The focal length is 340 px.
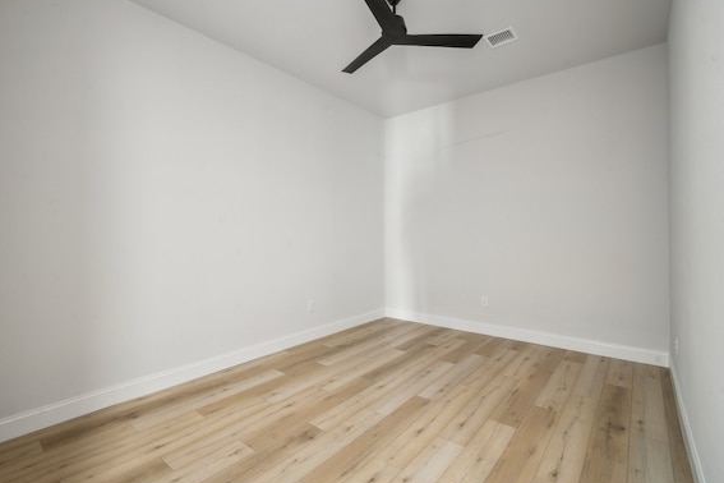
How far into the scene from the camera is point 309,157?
3712mm

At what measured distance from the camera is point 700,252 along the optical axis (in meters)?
1.54

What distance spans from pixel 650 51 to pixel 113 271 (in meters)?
4.73

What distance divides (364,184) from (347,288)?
4.58 ft

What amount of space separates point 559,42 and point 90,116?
373 centimetres

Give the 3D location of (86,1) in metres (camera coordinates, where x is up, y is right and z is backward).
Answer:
(1.58, -1.82, -2.13)

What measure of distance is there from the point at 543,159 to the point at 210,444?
12.6ft

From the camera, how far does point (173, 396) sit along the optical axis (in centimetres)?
240

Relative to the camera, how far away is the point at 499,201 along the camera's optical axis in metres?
3.92

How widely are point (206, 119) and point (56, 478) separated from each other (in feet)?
8.14

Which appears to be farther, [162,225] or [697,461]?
[162,225]

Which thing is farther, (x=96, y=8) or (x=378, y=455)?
(x=96, y=8)

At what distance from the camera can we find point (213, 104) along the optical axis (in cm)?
282

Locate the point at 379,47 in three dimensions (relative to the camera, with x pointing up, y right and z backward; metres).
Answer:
(1.39, 0.12, -2.42)

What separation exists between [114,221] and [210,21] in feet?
5.60

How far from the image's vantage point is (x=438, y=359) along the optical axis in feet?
10.4

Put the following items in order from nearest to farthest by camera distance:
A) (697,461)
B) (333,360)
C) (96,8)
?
1. (697,461)
2. (96,8)
3. (333,360)

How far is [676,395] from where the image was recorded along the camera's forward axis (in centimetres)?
241

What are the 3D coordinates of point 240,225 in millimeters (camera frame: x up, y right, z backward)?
(144, -1109, -3012)

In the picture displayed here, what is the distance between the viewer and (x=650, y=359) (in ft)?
10.2

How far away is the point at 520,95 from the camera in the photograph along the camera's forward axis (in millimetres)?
3776

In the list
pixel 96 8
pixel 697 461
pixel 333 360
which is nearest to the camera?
pixel 697 461

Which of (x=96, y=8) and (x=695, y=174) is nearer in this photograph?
(x=695, y=174)
